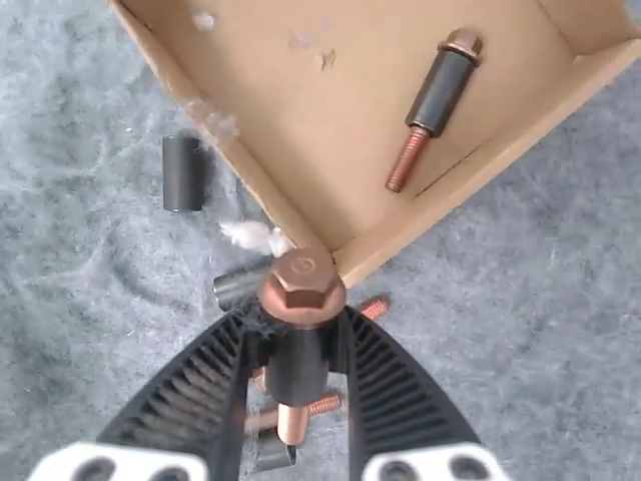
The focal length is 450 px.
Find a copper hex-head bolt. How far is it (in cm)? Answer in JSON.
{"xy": [457, 59], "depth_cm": 20.1}
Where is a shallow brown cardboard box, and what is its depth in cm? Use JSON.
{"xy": [314, 150], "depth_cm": 22.1}
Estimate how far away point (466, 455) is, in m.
0.076
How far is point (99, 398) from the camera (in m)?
0.231
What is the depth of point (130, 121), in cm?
22.5
